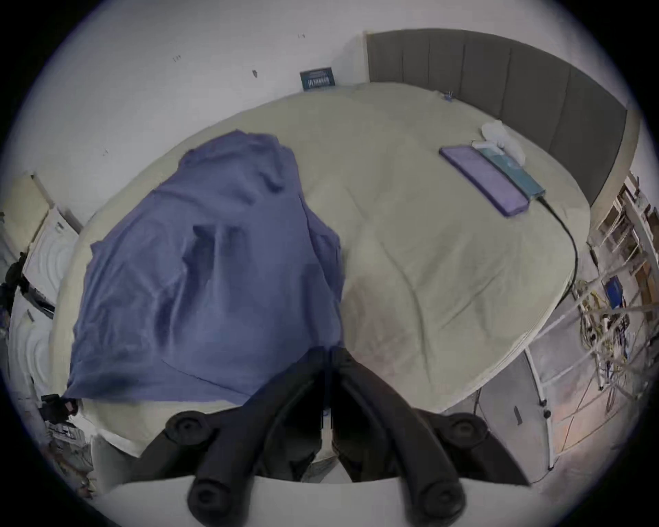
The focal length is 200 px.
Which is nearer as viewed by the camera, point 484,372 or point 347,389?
point 347,389

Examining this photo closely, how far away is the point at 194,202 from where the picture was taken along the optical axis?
0.250 meters

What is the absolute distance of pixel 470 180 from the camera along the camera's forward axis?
0.225 m

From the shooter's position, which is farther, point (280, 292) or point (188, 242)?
point (188, 242)

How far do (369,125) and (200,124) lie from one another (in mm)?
938

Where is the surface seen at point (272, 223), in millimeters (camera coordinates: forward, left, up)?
(211, 64, 45)

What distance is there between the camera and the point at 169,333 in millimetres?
161

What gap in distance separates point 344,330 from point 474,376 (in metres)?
0.117

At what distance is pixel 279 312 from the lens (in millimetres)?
165

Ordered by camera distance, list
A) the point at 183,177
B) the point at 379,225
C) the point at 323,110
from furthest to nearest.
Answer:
the point at 323,110, the point at 183,177, the point at 379,225

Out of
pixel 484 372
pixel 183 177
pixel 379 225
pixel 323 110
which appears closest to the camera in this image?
pixel 484 372

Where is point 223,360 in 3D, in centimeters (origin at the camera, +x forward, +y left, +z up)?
(15.3, 10.0, -9.1)

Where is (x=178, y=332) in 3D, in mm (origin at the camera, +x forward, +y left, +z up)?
(162, 163, -75)

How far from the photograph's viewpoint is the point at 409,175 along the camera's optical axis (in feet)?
0.767

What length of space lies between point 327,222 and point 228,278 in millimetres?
119

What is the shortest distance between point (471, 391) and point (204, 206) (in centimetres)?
38.2

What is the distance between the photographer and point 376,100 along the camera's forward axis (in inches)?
16.99

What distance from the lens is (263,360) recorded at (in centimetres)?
15.1

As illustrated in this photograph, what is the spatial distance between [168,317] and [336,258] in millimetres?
203

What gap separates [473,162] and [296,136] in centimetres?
33.4

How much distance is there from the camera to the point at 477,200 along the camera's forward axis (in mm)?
202

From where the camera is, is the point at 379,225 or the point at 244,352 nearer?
the point at 244,352

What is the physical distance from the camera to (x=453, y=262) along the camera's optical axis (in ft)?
0.536
